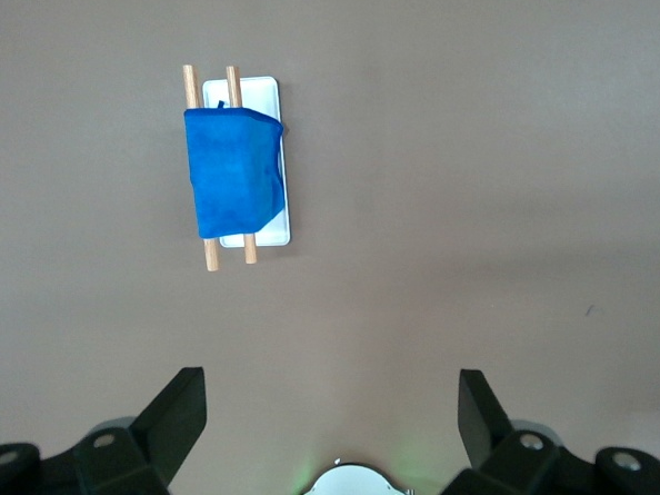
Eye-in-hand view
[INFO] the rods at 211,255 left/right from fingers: Left 17.1 cm
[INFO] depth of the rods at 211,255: 52.9 cm
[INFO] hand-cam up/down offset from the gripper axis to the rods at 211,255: Up 0.3 cm
